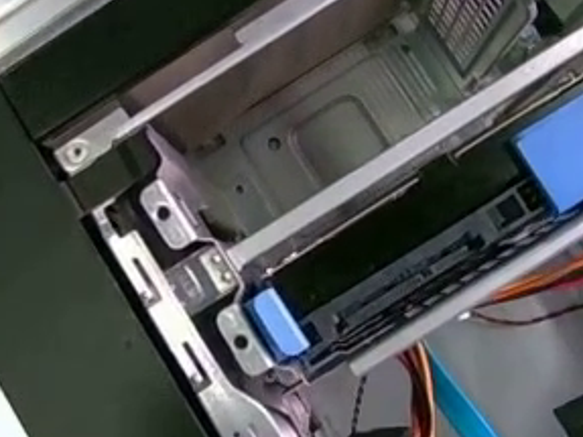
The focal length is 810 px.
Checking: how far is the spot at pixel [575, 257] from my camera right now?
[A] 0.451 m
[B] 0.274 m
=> [B] 0.274 m
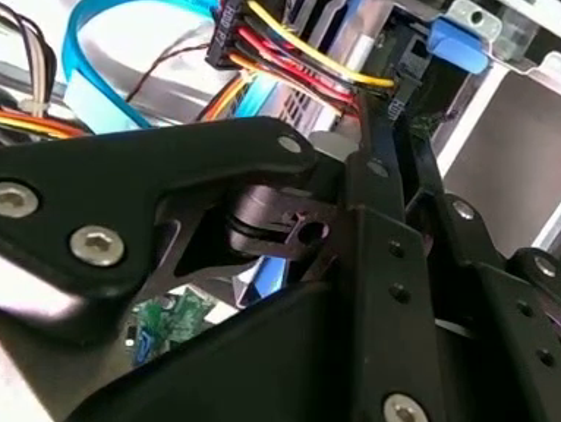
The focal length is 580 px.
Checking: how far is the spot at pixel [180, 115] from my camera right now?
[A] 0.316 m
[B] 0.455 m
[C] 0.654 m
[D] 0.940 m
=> [A] 0.316 m
